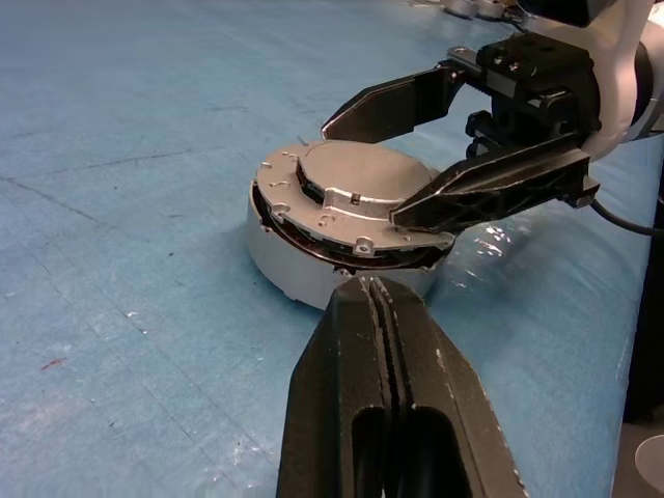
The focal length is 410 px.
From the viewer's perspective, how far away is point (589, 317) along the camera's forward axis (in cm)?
22.9

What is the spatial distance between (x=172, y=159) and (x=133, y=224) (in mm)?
68

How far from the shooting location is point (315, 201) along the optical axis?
0.560 feet

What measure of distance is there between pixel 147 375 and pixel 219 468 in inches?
1.69

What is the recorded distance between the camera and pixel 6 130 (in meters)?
0.25

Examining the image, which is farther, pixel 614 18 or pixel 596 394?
pixel 596 394

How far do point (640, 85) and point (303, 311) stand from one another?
16.9cm

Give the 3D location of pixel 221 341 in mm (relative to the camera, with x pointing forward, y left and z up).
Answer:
(163, 44, -36)

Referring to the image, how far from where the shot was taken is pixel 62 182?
21.8 cm

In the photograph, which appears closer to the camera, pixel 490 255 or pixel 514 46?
pixel 514 46

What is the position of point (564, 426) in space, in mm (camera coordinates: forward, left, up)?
(171, -98, -74)

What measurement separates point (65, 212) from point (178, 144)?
92 mm

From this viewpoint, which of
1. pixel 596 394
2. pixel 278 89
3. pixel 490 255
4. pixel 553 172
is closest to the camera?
pixel 553 172

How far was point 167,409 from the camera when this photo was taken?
5.46 inches

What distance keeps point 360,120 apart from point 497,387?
0.439 feet

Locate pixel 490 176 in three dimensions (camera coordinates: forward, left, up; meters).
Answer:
(0.147, -0.057, 0.027)

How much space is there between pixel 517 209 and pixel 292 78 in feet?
1.02

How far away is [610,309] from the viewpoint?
24.0 cm

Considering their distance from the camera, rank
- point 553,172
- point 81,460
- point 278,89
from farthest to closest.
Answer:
1. point 278,89
2. point 553,172
3. point 81,460

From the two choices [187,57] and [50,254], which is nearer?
[50,254]

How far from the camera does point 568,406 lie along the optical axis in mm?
180

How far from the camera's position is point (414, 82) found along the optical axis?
0.611 feet

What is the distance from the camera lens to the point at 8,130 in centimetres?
24.7
